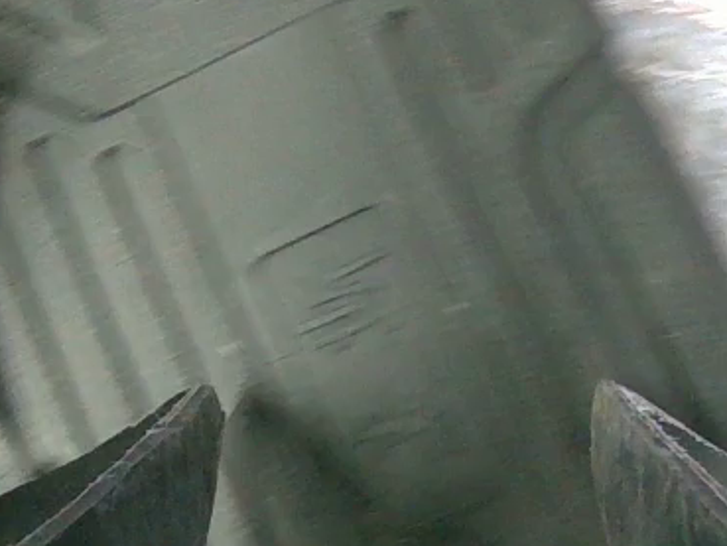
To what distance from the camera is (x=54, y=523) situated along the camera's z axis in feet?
0.288

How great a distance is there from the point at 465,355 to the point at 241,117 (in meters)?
0.064

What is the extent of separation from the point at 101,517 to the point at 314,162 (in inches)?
3.53

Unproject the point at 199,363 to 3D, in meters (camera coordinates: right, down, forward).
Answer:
(-0.031, 0.018, 0.165)

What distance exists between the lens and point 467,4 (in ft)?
0.540

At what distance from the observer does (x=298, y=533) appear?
15.9 cm

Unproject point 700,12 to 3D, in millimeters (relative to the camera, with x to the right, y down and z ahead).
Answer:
(90, -69, 223)

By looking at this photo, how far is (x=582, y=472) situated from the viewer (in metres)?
0.153

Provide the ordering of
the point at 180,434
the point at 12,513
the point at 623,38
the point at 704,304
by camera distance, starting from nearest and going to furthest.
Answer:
the point at 12,513, the point at 180,434, the point at 704,304, the point at 623,38

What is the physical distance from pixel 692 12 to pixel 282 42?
119 mm

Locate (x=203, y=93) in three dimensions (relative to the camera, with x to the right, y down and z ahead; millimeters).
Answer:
(-31, -35, 172)

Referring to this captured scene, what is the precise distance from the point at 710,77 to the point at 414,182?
106 millimetres

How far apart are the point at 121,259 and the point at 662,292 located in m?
0.104

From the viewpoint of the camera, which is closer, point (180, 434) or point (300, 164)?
point (180, 434)

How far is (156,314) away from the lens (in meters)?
0.168

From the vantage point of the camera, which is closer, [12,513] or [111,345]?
[12,513]

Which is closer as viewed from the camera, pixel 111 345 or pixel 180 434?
pixel 180 434

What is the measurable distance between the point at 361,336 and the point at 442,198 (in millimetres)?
30

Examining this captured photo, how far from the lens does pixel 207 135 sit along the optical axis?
170 millimetres

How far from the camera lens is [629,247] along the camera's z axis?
156 millimetres

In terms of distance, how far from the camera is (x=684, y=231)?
15.6 centimetres

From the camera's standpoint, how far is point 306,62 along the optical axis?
169 millimetres

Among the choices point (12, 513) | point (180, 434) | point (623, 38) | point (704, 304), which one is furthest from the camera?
point (623, 38)
